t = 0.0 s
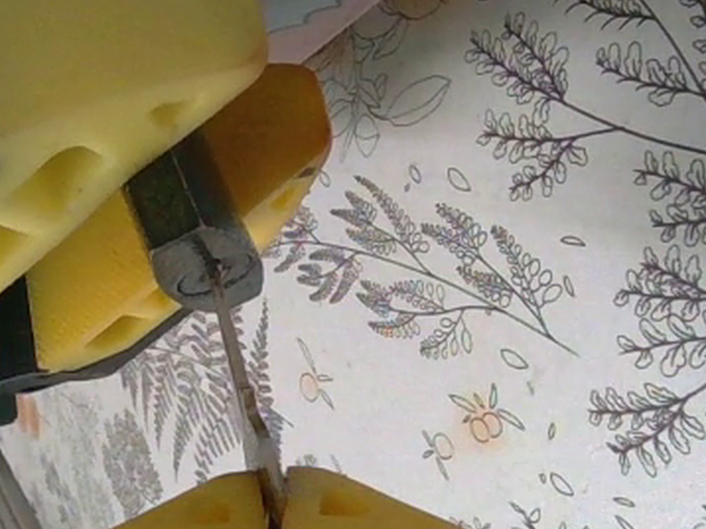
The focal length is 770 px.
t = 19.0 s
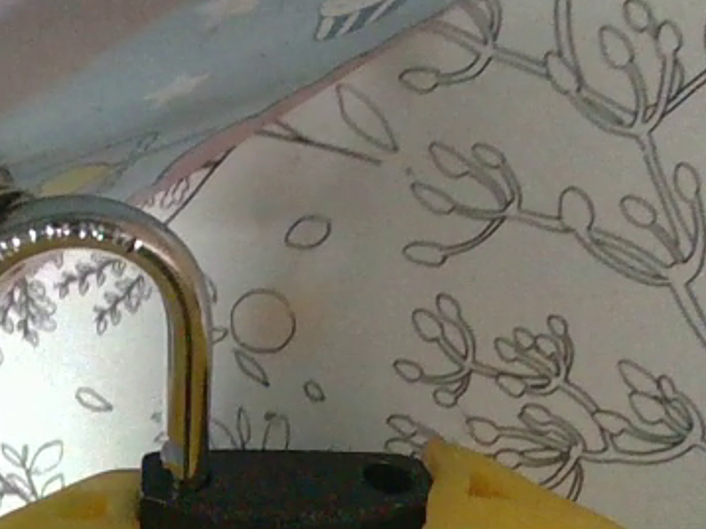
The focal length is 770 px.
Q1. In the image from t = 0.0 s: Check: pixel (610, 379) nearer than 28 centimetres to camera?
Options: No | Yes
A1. Yes

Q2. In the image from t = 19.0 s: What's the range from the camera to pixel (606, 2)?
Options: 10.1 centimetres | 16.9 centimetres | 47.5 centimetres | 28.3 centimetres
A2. 10.1 centimetres

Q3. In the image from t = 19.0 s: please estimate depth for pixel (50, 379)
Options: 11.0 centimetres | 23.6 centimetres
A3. 11.0 centimetres

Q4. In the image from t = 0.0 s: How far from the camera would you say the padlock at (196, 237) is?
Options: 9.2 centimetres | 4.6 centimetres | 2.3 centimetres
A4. 9.2 centimetres

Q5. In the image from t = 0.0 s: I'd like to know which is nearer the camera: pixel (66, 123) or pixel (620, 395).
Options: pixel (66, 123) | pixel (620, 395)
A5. pixel (66, 123)

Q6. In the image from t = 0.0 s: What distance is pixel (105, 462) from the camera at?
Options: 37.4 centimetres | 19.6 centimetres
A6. 37.4 centimetres

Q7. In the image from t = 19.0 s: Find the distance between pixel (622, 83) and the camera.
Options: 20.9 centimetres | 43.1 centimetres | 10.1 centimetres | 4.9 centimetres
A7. 10.1 centimetres

